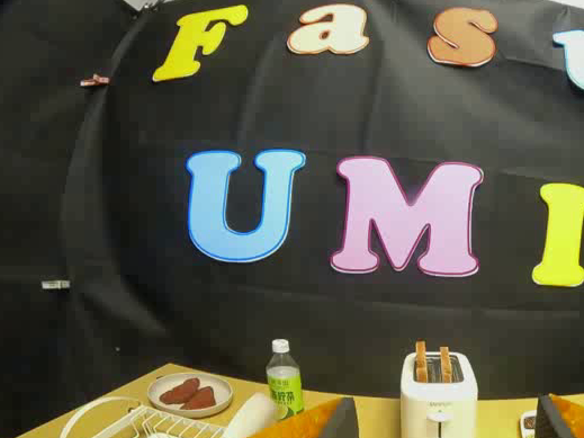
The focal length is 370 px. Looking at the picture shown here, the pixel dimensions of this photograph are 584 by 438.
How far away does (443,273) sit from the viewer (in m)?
0.78

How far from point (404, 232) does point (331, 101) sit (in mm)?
424

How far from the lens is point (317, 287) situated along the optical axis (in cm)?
85.0

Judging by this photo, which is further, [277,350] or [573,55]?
[573,55]

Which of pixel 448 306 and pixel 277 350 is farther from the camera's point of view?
pixel 448 306

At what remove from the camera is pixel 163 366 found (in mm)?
935

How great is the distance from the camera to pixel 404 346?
2.578 ft

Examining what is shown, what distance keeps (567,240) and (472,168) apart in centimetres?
32.7

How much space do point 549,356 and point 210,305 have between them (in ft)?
2.91

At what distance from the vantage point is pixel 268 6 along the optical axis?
1.01 meters

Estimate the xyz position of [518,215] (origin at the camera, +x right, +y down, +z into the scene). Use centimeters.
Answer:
(53.1, -1.8, 75.7)

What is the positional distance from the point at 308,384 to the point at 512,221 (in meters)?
0.69

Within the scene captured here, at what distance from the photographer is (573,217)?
0.72m

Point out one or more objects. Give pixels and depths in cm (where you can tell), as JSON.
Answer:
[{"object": "toaster", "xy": [438, 417], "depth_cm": 42.1}, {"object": "plate", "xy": [248, 420]}]

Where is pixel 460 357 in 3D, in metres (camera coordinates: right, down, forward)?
(0.289, 0.291, 0.571)

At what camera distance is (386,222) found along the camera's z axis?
82.6 cm

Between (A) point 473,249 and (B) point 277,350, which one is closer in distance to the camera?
(B) point 277,350

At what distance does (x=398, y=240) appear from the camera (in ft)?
2.67
